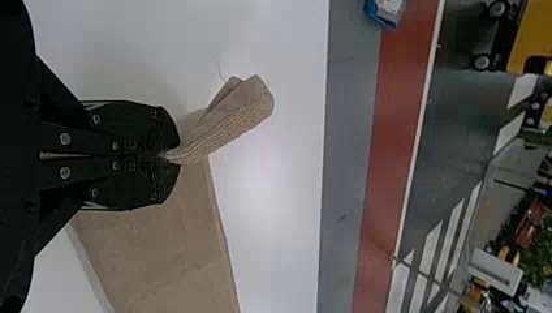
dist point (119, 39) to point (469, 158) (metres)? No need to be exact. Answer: Roughly 5.18 metres.
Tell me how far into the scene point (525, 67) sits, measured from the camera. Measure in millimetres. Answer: Roughly 2909 millimetres from the viewpoint.
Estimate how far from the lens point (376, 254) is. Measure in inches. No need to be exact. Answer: Roughly 122 inches.
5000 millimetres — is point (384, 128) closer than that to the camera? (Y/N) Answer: Y
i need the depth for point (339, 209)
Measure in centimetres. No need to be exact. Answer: The camera is 231 centimetres from point (339, 209).
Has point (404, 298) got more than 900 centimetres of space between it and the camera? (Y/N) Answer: N
